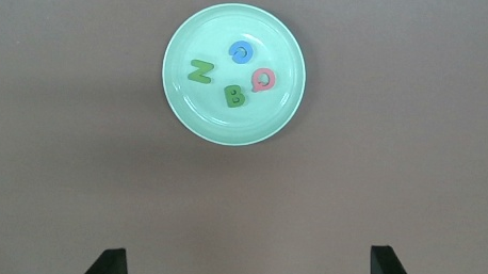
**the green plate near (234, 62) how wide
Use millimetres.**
197 millimetres.

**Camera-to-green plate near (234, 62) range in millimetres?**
590 millimetres.

